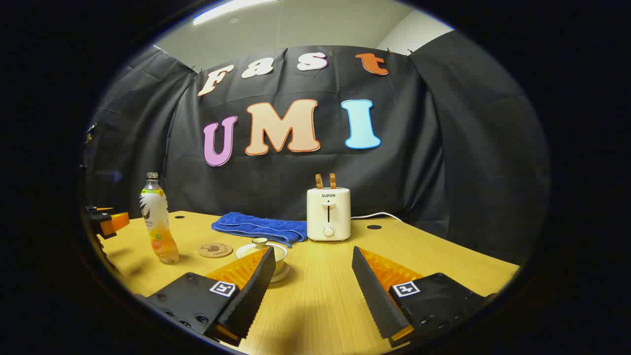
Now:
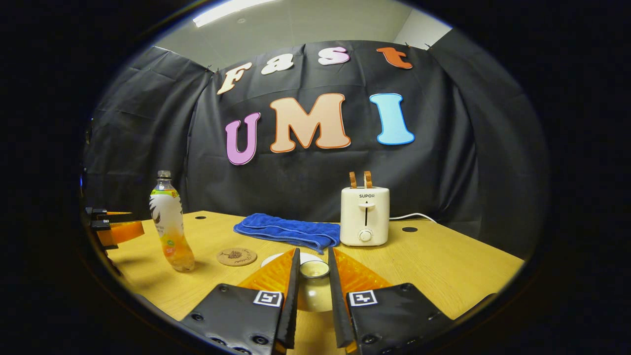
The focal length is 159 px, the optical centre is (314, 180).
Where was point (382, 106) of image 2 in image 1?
[352, 112]
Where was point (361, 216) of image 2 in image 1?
[324, 214]
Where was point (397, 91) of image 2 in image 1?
[369, 98]
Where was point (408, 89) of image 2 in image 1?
[380, 96]
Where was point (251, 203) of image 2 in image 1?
[226, 203]
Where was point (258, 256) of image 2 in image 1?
[234, 249]
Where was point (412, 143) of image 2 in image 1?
[378, 147]
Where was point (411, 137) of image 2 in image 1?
[377, 141]
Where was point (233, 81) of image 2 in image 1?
[214, 83]
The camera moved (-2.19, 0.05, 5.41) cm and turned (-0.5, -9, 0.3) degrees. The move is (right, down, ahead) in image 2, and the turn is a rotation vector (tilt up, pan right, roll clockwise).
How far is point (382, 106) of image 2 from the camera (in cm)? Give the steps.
In image 1: (352, 112)
Lens distortion: too large to triangulate
Estimated depth ≈ 66.6 cm
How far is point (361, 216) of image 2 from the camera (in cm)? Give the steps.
In image 1: (324, 214)
Lens distortion: too large to triangulate
Estimated depth ≈ 38.8 cm
